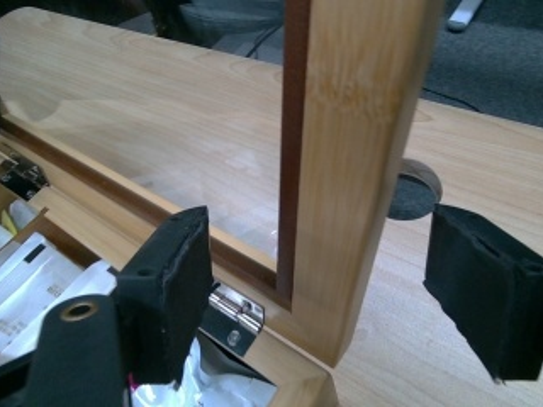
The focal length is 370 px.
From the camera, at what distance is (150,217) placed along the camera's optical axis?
14.5 cm

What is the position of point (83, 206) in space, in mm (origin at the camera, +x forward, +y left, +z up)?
(173, 86, -1)

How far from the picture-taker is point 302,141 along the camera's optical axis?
76 mm

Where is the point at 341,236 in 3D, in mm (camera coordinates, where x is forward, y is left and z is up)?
(84, -16, -8)

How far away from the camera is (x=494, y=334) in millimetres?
69

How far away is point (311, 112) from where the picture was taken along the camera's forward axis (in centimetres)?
7.1

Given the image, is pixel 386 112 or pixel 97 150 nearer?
pixel 386 112

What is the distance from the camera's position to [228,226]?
243mm

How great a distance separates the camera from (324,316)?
0.346 ft

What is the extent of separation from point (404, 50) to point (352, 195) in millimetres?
31

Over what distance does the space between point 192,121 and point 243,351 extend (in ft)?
0.737

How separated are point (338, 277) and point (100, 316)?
0.055m

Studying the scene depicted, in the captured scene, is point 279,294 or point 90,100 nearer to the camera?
point 279,294

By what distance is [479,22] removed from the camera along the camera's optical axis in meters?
1.346

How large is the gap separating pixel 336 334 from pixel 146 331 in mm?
60

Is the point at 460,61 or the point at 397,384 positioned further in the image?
the point at 460,61

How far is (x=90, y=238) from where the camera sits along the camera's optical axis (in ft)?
0.535
